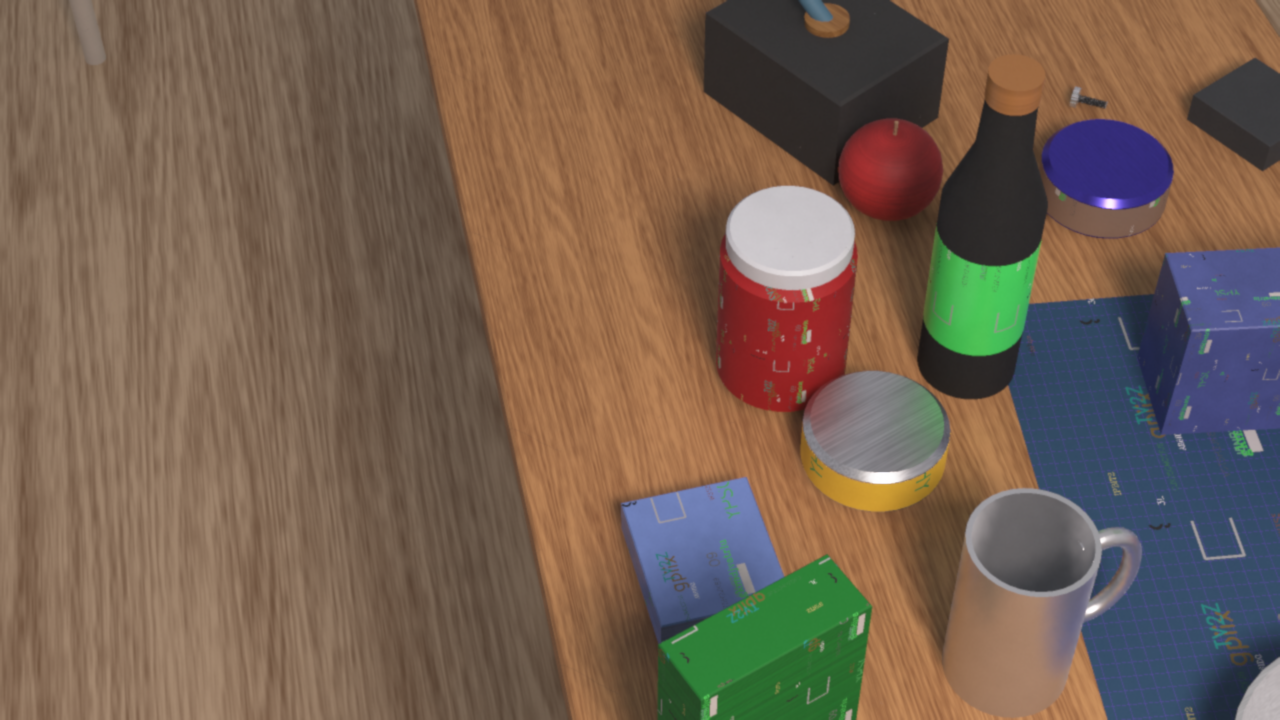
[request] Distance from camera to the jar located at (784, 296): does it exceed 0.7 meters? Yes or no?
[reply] Yes.
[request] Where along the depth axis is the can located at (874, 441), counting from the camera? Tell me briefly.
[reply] Approximately 1.16 meters.
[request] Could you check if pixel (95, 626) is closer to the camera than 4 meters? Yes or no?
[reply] Yes.
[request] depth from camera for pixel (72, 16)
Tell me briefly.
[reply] About 2.81 meters from the camera.
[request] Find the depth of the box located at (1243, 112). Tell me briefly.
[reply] That's 1.36 meters.
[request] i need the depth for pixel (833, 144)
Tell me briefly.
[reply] Estimated at 1.32 meters.
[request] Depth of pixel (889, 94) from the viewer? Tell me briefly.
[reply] It's 1.33 meters away.
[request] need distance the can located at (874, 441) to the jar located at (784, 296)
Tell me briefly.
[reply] Best guess: 0.10 meters.
